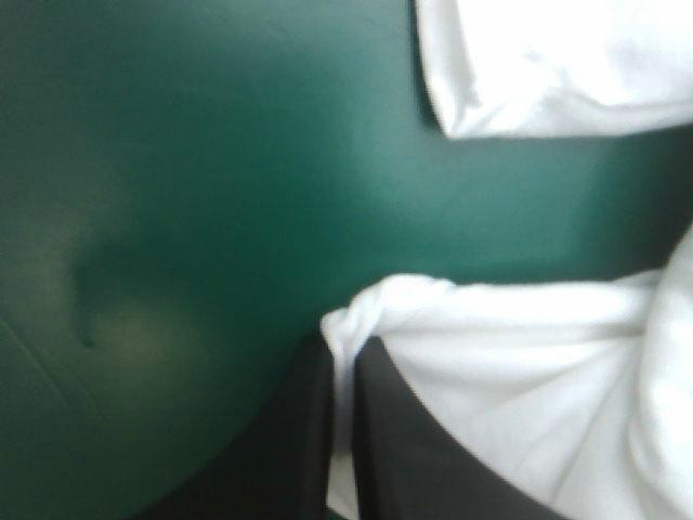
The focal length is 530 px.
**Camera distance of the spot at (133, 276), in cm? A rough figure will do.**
11 cm

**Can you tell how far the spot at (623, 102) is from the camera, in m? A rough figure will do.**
0.10 m

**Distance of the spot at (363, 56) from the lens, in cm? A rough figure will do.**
10 cm

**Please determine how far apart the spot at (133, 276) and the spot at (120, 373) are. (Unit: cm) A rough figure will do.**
2 cm

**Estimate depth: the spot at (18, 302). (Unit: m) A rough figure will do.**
0.11 m

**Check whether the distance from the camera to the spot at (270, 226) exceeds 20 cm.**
no

